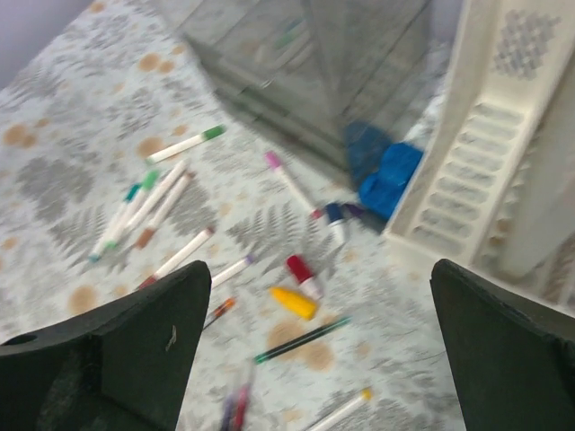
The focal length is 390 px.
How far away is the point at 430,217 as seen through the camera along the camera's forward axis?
0.45m

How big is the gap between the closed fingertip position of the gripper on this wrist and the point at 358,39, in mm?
234

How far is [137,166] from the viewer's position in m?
0.61

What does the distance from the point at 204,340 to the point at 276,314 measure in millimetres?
93

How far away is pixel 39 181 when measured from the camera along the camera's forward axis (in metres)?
0.65

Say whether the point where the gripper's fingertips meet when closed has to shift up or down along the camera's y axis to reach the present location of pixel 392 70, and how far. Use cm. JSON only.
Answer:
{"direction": "up", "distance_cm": 16.5}

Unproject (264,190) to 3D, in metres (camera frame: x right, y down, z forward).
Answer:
(-0.030, -0.033, 0.531)

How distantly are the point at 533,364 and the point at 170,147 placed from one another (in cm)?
58.0

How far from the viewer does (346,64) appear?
31.6 centimetres

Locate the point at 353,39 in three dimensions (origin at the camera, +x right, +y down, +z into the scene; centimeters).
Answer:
(5.3, -13.9, 30.5)

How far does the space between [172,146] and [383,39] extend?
0.36 meters

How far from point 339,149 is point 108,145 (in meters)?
0.41

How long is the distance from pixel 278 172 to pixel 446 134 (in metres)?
0.22

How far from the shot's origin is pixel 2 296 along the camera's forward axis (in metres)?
0.58

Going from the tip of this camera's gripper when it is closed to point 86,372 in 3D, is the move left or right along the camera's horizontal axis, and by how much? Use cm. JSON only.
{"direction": "left", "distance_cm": 5.0}

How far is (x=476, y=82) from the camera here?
449 millimetres

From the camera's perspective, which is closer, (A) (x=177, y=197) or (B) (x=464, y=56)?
(B) (x=464, y=56)

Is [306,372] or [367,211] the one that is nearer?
[306,372]

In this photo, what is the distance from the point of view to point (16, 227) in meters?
0.63

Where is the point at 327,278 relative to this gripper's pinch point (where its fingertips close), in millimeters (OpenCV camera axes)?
(35, 55, 310)

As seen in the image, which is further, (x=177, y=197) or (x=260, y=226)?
(x=177, y=197)

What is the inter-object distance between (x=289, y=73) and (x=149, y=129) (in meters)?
0.35

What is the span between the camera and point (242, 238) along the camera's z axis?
20.12 inches

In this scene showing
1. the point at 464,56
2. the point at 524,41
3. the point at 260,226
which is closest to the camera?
the point at 464,56

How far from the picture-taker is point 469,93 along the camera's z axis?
1.486 ft

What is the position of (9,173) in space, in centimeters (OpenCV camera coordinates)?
(-45.6, -6.9, 67.8)

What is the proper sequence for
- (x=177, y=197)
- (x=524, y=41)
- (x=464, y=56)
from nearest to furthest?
(x=464, y=56), (x=524, y=41), (x=177, y=197)
